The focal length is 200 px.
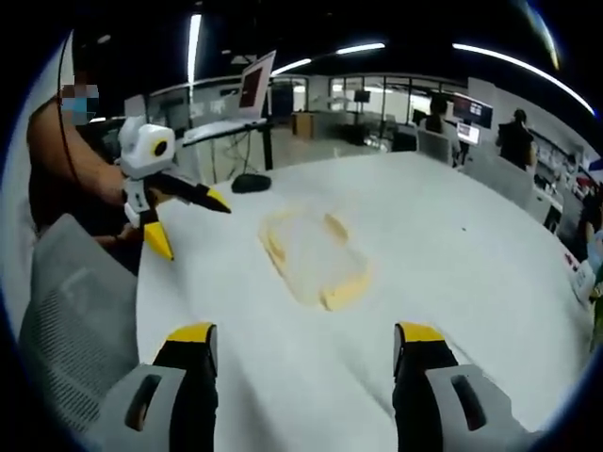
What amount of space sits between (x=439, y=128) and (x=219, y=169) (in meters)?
1.915

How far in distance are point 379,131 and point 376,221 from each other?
5.144 meters

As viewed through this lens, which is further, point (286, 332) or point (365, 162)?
point (365, 162)

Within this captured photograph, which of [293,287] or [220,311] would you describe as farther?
[293,287]

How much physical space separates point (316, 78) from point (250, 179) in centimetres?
597.2

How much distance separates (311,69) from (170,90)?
159.87 inches

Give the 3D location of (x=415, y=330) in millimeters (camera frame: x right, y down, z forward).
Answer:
(60, 53, 86)

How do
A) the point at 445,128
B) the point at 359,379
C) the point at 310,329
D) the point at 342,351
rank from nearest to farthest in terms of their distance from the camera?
the point at 359,379 → the point at 342,351 → the point at 310,329 → the point at 445,128

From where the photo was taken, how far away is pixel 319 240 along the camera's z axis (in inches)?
12.19

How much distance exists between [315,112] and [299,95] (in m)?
1.011

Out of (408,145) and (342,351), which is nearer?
(342,351)

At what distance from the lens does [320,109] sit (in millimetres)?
4725

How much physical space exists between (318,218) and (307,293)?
164 millimetres

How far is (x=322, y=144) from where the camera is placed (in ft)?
13.752

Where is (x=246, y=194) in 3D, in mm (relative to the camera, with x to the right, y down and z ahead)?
(-137, -88, 450)

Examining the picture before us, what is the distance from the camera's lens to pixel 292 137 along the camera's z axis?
4.742 m

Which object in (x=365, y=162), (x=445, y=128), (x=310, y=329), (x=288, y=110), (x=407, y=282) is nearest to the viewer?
(x=310, y=329)

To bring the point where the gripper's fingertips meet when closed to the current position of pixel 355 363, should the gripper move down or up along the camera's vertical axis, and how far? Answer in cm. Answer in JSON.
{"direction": "down", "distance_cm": 7.1}

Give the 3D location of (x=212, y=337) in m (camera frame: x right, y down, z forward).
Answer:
(-0.049, 0.056, 0.087)

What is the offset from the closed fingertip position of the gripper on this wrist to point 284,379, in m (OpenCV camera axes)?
(-0.030, 0.080, 0.019)

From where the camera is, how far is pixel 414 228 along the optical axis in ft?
1.107

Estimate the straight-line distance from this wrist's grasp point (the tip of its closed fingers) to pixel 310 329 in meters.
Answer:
0.080

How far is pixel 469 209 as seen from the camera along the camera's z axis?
1.356ft

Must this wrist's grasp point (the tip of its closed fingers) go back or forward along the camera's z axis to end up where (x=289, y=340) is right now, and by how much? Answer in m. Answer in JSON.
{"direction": "forward", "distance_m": 0.053}

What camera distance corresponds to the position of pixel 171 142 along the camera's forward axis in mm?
206

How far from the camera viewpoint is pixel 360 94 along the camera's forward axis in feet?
12.265

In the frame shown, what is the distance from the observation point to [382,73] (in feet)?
13.022
